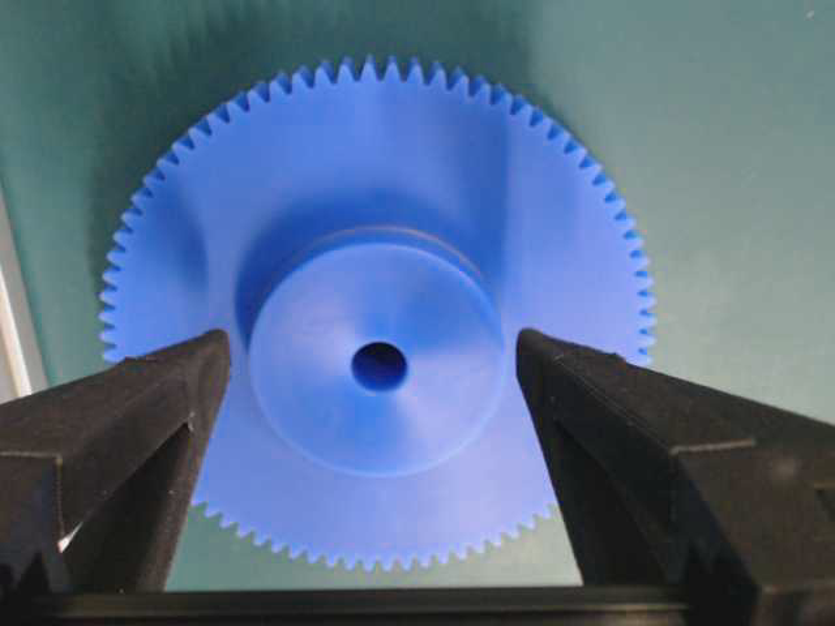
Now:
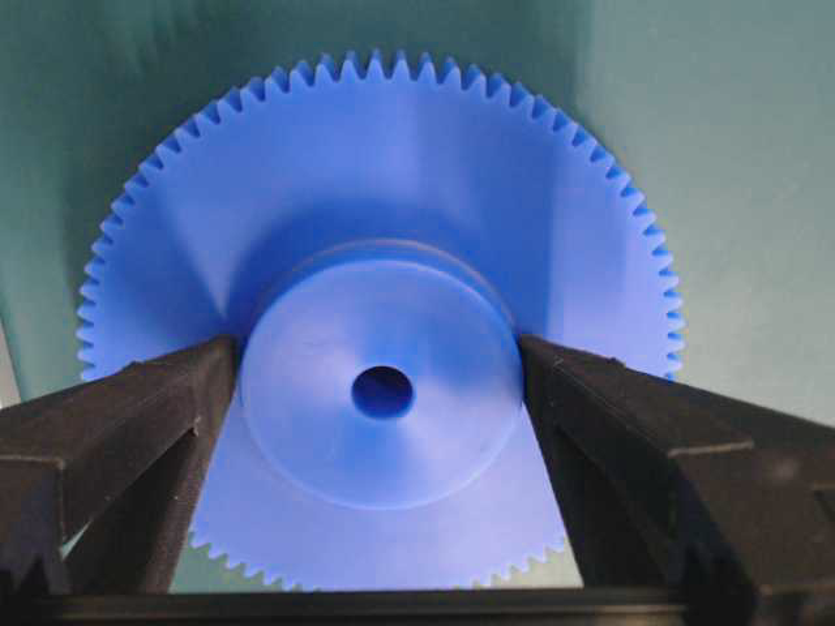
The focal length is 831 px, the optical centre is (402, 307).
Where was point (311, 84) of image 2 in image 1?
[311, 86]
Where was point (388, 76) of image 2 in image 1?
[380, 78]
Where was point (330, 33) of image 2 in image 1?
[328, 41]
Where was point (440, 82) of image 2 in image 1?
[427, 84]
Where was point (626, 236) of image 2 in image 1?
[598, 221]
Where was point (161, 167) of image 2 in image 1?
[176, 163]
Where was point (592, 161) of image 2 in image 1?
[566, 152]
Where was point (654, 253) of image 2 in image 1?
[625, 236]
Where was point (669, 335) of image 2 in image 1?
[642, 312]
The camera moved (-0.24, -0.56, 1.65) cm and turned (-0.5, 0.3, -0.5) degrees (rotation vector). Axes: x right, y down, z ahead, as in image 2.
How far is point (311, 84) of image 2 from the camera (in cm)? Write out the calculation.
Same point in image 1: (311, 86)
Lens distortion: small
With the camera's turn undone = (311, 86) rotated by (0.5, -0.3, 0.5) degrees = (308, 77)
Shift in y = 77 − 84 = -7 px, too small to triangulate
Depth ≈ 15.3 cm
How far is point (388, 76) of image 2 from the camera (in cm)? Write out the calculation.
Same point in image 1: (380, 78)
Lens distortion: small
With the camera's turn undone = (380, 78) rotated by (0.5, -0.3, 0.5) degrees = (378, 70)
Shift in x = 378 − 388 = -10 px
Pixels from centre = 378 − 402 = -24 px
Depth = (focal length × move right − pixels from centre × move ahead) / shift = (831 × (-0.24) − (-24) × 1.65) / (-10) = (-199.44 − (-39.6)) / (-10) = -159.84 / (-10) = 16.0 cm
